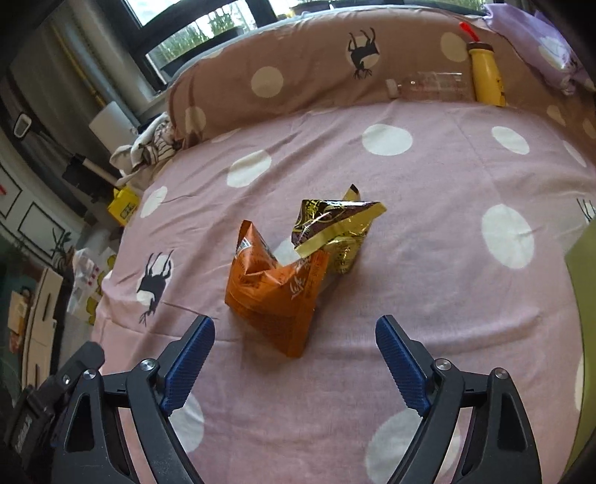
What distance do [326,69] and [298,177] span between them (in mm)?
274

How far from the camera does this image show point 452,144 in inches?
8.45

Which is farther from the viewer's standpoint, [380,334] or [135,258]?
[135,258]

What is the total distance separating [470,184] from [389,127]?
0.457 feet

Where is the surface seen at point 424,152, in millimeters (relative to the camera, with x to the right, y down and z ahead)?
(151, -121, 222)

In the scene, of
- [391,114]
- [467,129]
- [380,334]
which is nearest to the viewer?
[380,334]

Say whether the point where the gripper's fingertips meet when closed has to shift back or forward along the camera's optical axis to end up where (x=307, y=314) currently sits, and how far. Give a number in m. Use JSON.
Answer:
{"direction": "forward", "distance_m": 0.024}

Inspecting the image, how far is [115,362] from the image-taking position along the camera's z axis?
0.201m

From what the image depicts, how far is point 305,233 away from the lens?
0.504 ft

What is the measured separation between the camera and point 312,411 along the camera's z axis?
136 millimetres

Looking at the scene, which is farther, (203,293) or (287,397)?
(203,293)

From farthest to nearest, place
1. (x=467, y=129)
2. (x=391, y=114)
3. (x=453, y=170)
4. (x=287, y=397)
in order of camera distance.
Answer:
1. (x=391, y=114)
2. (x=467, y=129)
3. (x=453, y=170)
4. (x=287, y=397)

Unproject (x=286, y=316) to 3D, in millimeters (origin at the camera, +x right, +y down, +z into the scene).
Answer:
(-7, 40, 148)

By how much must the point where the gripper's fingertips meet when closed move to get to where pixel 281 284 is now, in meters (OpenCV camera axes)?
(-0.010, -0.018, 0.013)

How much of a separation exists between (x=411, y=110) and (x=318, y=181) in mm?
213

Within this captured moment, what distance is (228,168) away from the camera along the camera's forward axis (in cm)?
31.8

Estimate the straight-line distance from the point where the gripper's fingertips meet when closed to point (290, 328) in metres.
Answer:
0.026

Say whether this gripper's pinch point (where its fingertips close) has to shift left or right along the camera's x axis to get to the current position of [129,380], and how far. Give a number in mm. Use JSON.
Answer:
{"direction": "left", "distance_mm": 60}

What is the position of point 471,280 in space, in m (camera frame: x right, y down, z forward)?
(0.138, 0.020, 0.142)

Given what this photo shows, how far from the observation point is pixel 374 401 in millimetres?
126

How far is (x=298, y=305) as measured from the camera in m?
0.149

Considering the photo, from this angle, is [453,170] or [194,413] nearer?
[194,413]

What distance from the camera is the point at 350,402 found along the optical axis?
0.132 m

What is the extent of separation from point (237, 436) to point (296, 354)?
0.288 ft

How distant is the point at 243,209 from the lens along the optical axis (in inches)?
10.00

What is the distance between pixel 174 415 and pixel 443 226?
0.302m

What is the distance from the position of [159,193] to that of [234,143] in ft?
0.541
